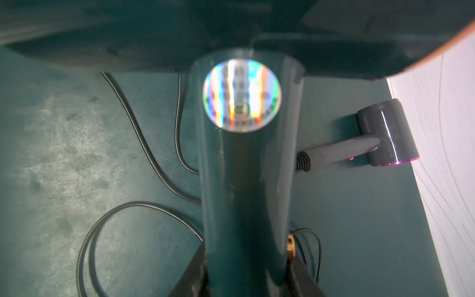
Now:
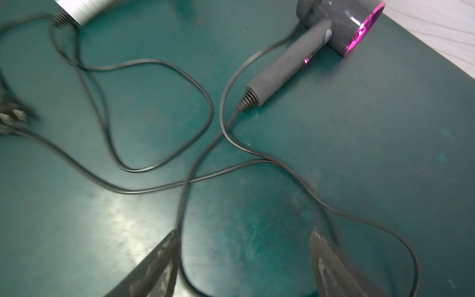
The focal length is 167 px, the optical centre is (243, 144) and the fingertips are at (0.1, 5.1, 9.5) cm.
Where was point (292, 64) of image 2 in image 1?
[343, 156]
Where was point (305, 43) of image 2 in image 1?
[357, 145]
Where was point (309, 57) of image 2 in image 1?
[353, 157]
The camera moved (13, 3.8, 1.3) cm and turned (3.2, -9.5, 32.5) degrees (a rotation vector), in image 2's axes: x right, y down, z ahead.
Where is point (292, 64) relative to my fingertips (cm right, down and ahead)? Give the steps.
In image 1: (343, 156)
Lens distortion: small
With the camera's turn undone = (343, 156) rotated by (-3.2, 9.5, -32.5) degrees = (375, 96)
Disparity in x = 375 − 292 = 83 px
Pixels from centre = 375 − 243 = 132 px
Depth = (focal length × move right − pixels from centre × move ahead) / disparity = (167 × 13 − 132 × 1.3) / 83 = (2171 − 171.6) / 83 = 1999.4 / 83 = 24.1 cm
Right of the camera ≈ 7.1 cm
Down from the camera ≈ -10.7 cm
Offset = (right, down, depth) − fingertips = (7.1, -10.7, 24.1) − (0.1, 5.1, 9.5) = (7.0, -15.8, 14.6) cm
Between the fingers? no
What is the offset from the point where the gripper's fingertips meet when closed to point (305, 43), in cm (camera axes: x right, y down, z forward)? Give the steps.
In image 1: (357, 145)
Lens distortion: small
With the camera's turn undone = (357, 145) rotated by (-3.2, 9.5, -32.5) degrees = (382, 77)
Disparity in x = 382 − 305 = 77 px
Pixels from centre = 382 − 243 = 139 px
Depth = (focal length × move right − pixels from centre × move ahead) / disparity = (167 × 13 − 139 × 1.3) / 77 = (2171 − 180.7) / 77 = 1990.3 / 77 = 25.8 cm
Right of the camera ≈ 9.5 cm
Down from the camera ≈ -14.5 cm
Offset = (right, down, depth) − fingertips = (9.5, -14.5, 25.8) − (0.1, 5.1, 9.5) = (9.4, -19.6, 16.3) cm
Between the fingers? no
